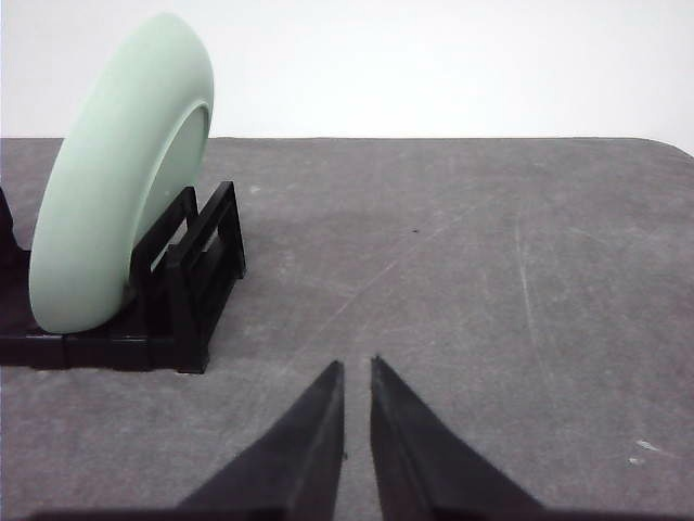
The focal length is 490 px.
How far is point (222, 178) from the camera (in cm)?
57.1
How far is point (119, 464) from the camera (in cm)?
24.6
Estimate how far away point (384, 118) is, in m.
0.689
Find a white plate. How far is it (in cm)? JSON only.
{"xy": [131, 152], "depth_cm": 22.6}
